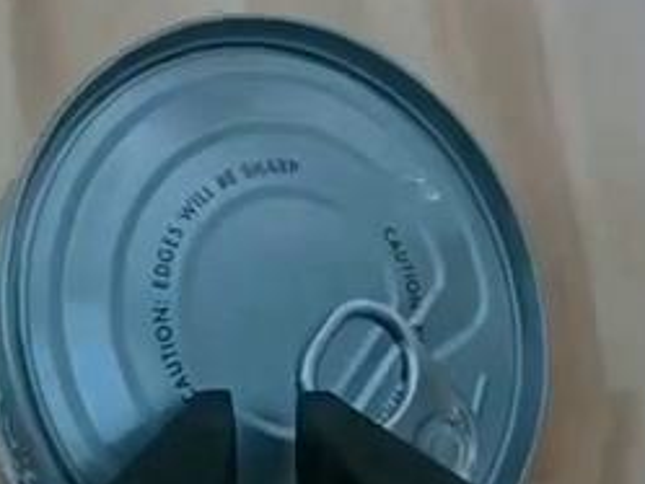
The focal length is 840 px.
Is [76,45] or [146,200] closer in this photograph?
[146,200]

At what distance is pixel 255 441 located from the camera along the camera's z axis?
0.105 metres

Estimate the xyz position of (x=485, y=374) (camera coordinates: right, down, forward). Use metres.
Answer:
(0.023, 0.019, 0.126)

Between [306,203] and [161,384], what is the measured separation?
33 millimetres

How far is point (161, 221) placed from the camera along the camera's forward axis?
10.9 centimetres

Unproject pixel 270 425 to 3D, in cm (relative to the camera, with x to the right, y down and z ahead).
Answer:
(-0.7, 2.4, 10.7)

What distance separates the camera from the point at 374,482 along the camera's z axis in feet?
0.257

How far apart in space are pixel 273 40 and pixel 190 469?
0.069m

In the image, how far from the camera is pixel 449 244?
0.129 metres

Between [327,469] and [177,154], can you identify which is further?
[177,154]

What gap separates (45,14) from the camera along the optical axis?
0.136 meters

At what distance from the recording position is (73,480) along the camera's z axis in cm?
9.5

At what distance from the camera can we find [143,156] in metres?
0.110

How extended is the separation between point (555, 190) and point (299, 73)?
8.7cm

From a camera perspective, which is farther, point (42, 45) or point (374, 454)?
point (42, 45)

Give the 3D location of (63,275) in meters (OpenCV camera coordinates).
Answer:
(-0.032, 0.004, 0.101)

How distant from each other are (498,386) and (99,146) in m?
0.067

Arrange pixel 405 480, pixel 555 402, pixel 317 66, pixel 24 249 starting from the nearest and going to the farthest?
pixel 405 480, pixel 24 249, pixel 317 66, pixel 555 402

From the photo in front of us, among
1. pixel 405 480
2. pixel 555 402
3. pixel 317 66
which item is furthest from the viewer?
pixel 555 402

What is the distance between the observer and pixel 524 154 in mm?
189

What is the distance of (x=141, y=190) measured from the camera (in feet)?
0.356

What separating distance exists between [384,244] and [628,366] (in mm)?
93
